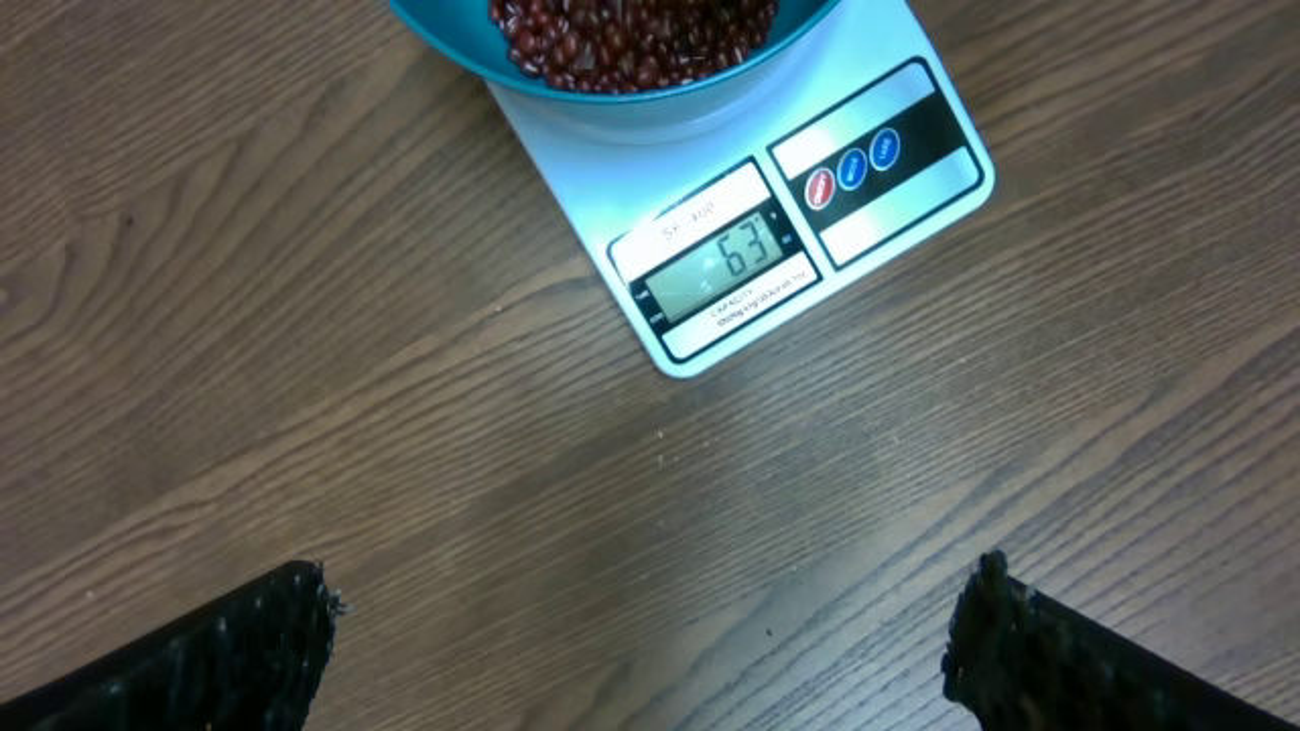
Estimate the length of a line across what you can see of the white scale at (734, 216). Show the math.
Physical size ≈ 15.1 cm
Edges: (581, 238), (923, 35)
Apparent size = √((923 − 581)² + (238 − 35)²) = 398 px
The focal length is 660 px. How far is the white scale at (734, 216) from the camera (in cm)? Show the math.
Depth = focal length × physical size ÷ apparent size = 660 × 15.1 ÷ 398 = 25.0 cm
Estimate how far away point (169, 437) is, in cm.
29.5
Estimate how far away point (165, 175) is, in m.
0.291
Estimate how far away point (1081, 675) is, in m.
0.069
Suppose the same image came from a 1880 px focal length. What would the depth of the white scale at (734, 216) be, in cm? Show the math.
Depth = focal length × physical size ÷ apparent size = 1880 × 15.1 ÷ 398 = 71.3 cm
